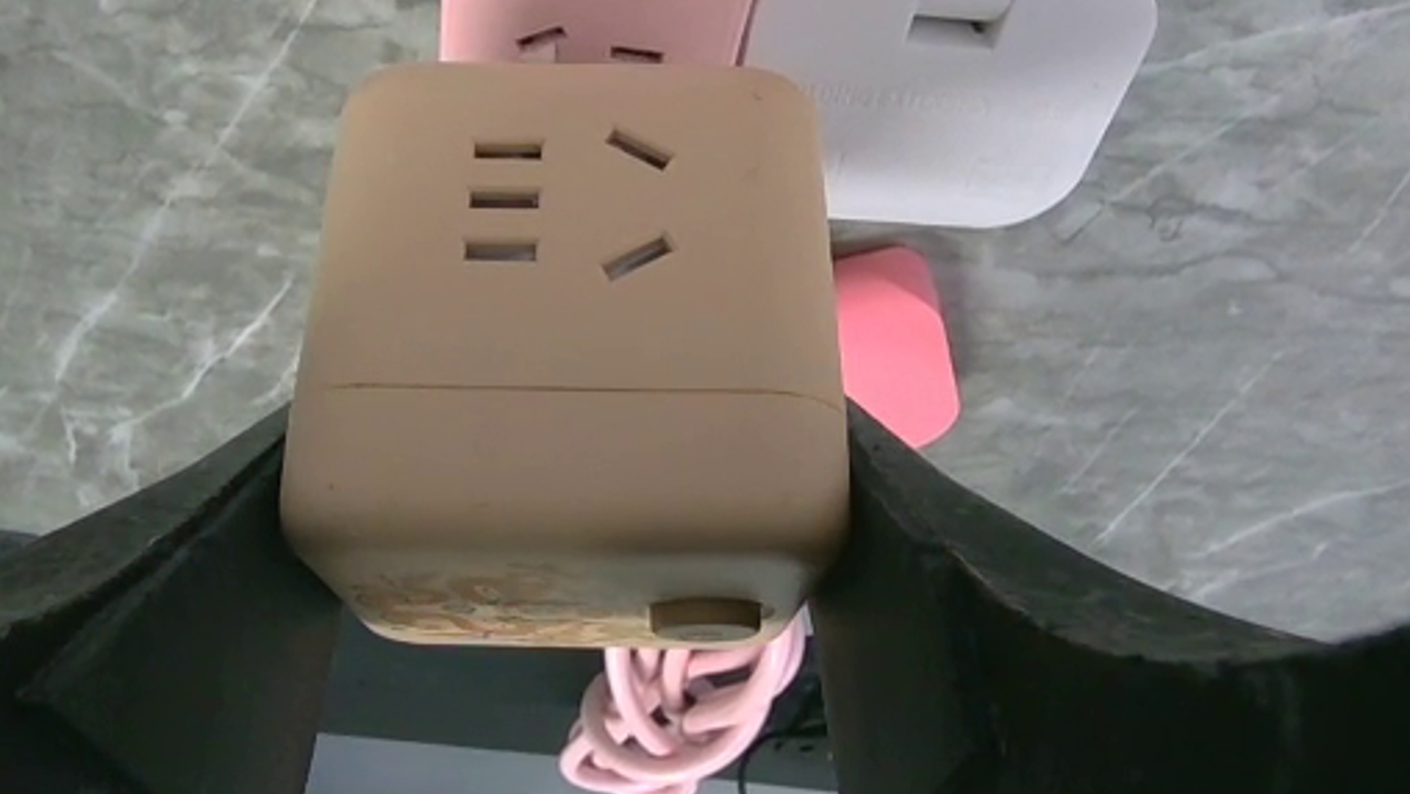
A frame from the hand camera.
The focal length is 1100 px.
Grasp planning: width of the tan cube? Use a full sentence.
The span of the tan cube from edge to edge is 5.4 centimeters.
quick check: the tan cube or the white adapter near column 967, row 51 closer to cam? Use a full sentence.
In the depth comparison of the tan cube and the white adapter near column 967, row 51, the closer one is the tan cube.
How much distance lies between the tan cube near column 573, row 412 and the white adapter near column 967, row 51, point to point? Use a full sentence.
The distance from the tan cube near column 573, row 412 to the white adapter near column 967, row 51 is 10.4 centimeters.
